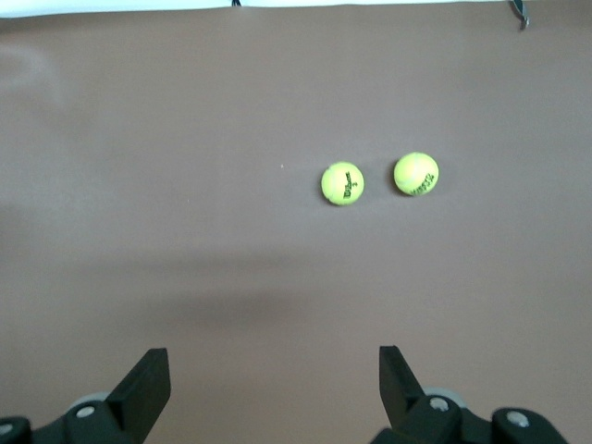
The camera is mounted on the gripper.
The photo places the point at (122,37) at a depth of 0.617m.
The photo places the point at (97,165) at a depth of 0.623m.
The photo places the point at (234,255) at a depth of 0.621m.
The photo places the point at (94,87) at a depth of 0.620m.
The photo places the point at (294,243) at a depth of 0.618m.
